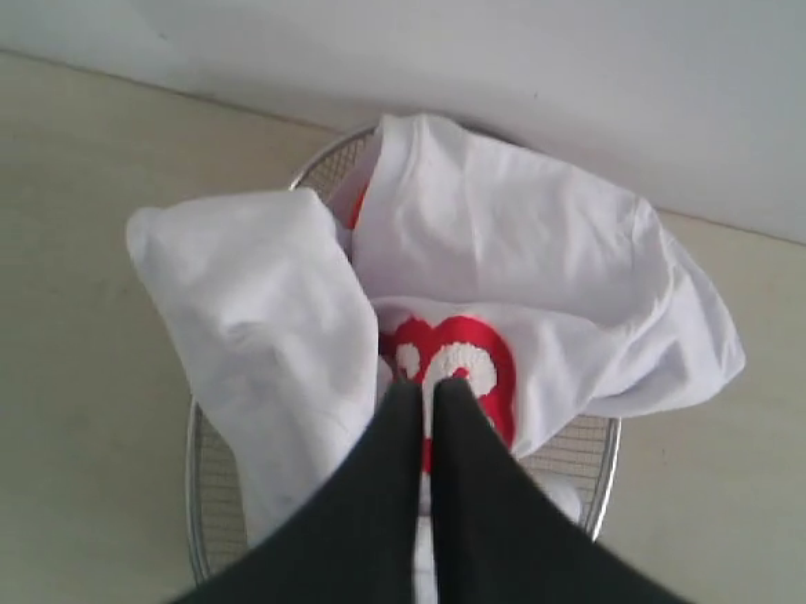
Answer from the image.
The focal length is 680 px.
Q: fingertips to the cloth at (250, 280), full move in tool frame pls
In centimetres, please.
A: left: 7.7, down: 4.3, forward: 16.3
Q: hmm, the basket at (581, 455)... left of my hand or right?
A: right
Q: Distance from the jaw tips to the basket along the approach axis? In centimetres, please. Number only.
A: 22.0
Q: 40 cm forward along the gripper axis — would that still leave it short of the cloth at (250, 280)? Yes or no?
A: No
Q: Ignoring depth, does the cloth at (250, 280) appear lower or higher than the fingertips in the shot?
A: Higher
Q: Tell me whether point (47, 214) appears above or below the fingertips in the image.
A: Above
